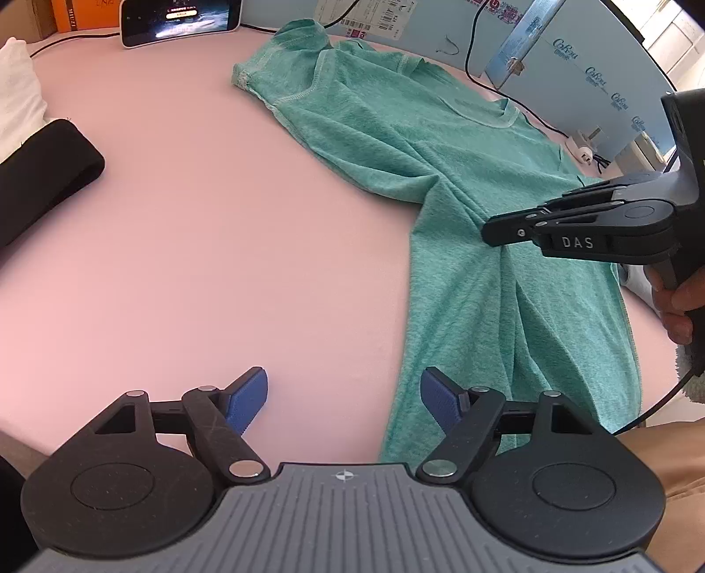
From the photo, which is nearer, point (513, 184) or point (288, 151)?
point (288, 151)

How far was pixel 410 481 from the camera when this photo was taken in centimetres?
5.7

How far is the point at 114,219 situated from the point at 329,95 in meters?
0.203

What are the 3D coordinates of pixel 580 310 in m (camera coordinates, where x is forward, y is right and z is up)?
(0.259, 0.233, -0.016)

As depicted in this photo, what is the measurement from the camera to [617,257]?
106 millimetres

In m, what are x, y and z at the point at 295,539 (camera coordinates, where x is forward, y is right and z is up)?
(0.041, -0.007, -0.038)

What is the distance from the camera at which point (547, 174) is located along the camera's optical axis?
330mm

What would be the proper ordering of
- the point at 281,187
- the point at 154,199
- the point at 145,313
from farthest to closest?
the point at 281,187, the point at 154,199, the point at 145,313

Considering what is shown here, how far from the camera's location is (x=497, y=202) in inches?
10.97

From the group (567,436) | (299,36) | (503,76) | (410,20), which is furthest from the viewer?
(503,76)

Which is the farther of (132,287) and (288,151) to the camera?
(288,151)

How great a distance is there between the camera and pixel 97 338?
137 millimetres

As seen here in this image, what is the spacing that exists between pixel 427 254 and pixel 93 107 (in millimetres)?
311

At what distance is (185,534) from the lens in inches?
1.57

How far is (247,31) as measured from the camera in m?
0.300

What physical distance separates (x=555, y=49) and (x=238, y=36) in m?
0.481

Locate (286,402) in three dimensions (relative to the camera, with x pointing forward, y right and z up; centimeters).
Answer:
(15.7, -2.8, -5.4)

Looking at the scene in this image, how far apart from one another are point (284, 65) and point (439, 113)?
0.178 meters

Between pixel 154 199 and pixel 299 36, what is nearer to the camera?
pixel 154 199

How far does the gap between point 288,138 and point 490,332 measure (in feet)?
0.664

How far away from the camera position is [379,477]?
0.058m

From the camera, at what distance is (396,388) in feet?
0.572

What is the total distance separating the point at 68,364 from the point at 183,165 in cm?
14.7
